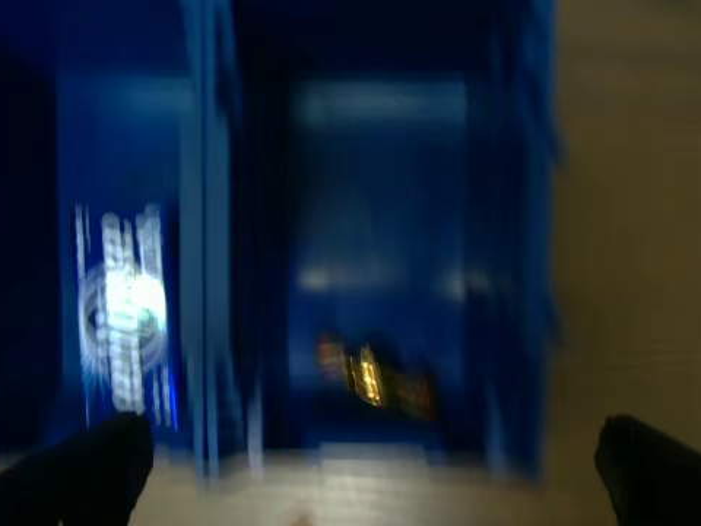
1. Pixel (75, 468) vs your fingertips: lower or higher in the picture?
Pixel (75, 468) is lower in the picture.
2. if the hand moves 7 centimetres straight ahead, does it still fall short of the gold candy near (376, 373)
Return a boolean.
True
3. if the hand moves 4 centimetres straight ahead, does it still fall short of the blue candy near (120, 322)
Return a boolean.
True
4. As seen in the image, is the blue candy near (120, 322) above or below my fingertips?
In the image, the blue candy near (120, 322) is above the fingertips.
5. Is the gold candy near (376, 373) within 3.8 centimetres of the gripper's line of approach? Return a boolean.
False
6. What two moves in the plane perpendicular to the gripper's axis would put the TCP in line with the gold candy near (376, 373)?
The in-plane displacement from the gripper axis to the gold candy near (376, 373) amounts to 4 millimetres to the left and 71 millimetres down.
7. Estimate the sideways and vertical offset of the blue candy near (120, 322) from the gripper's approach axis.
You'd move 93 millimetres to the left and 22 millimetres down.
